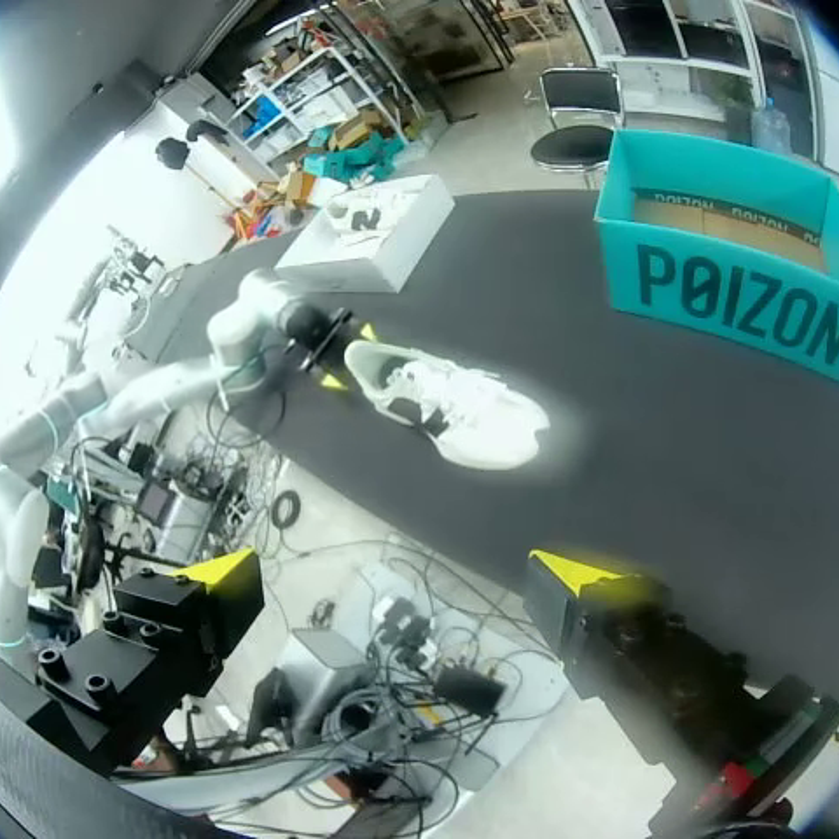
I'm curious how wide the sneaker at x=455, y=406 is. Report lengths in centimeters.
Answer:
9.4 cm, roughly.
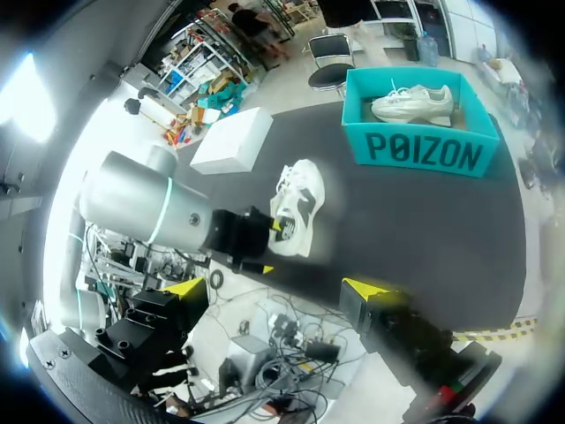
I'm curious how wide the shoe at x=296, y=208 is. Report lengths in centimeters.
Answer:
12.7 cm, roughly.
